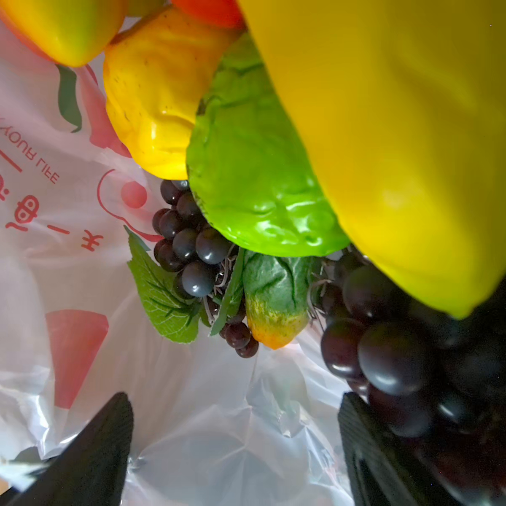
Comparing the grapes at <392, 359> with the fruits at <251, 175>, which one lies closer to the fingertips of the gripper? the grapes
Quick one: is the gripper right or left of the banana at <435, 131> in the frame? left
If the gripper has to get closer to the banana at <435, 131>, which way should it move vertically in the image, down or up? up
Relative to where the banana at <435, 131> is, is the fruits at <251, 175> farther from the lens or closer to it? farther
